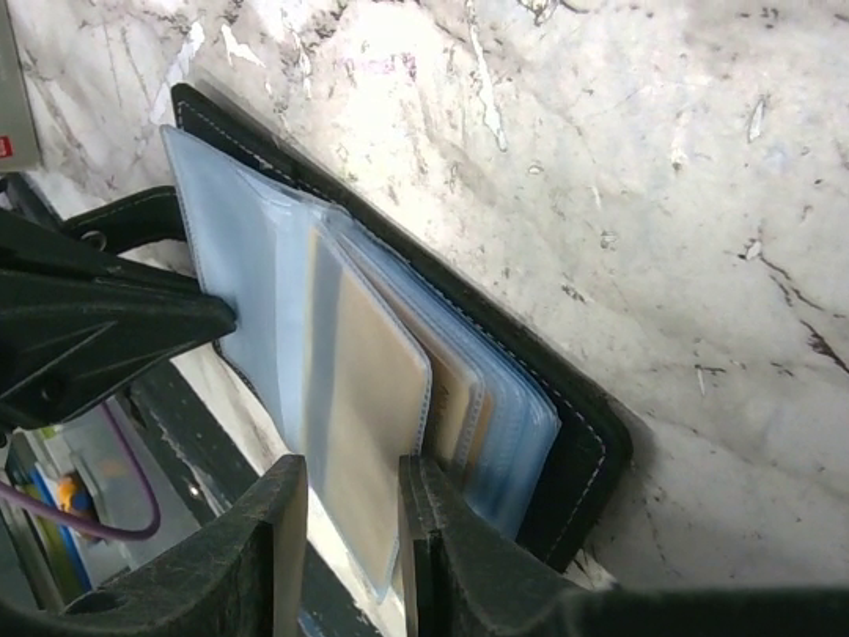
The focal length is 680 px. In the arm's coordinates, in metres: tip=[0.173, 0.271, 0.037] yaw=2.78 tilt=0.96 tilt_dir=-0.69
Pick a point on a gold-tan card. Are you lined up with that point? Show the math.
Gold-tan card: pixel (374, 393)
Where the gripper would land, going straight down: (397, 444)
Error right in the picture ≈ -0.009 m
Error up in the picture ≈ 0.009 m
Picture right, in the arm's axes = (cos(yaw), sin(yaw)) = (cos(2.78), sin(2.78)) = (-0.935, 0.354)
Picture up, in the arm's axes = (-sin(yaw), cos(yaw)) = (-0.354, -0.935)
Move = error right * picture right + error up * picture up = -0.009 * (-0.935, 0.354) + 0.009 * (-0.354, -0.935) = (0.005, -0.012) m
Target = tip + move = (0.173, 0.271) + (0.005, -0.012) = (0.178, 0.259) m
Distance to move = sqrt(0.005^2 + (-0.012)^2) = 0.013 m
Lined up (within 0.02 m)? 0.013 < 0.02, so yes
